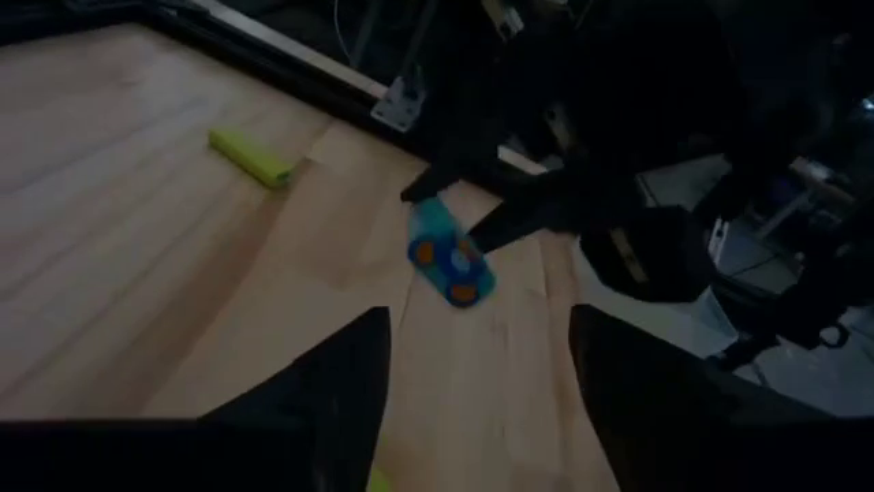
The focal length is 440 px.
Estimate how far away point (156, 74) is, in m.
0.434
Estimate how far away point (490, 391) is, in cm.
31.9
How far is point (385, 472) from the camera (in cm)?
24.2
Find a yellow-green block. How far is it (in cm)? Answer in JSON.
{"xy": [250, 156], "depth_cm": 38.1}
